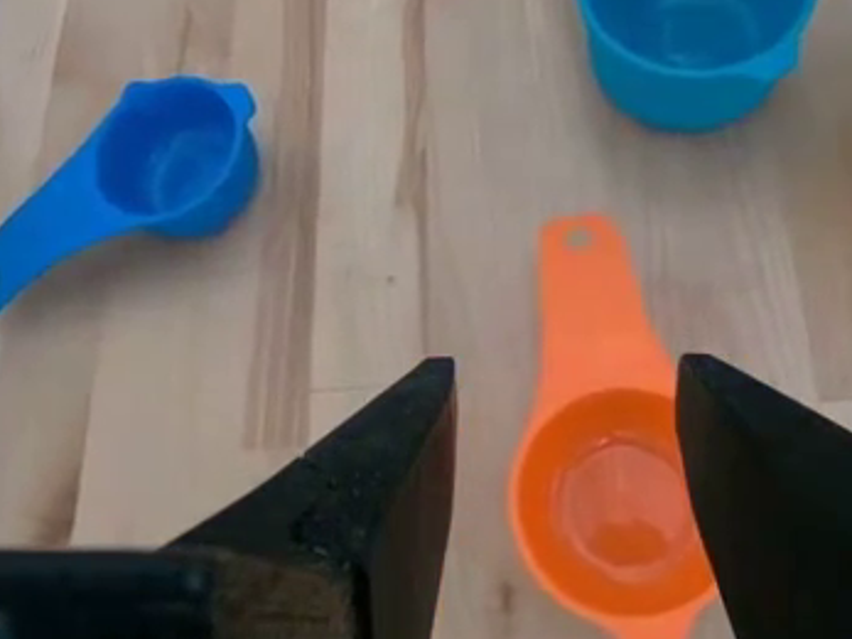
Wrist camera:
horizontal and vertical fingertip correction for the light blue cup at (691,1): 74 mm right / 37 mm up.
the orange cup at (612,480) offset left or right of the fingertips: 32 mm right.
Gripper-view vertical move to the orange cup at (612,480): Down.
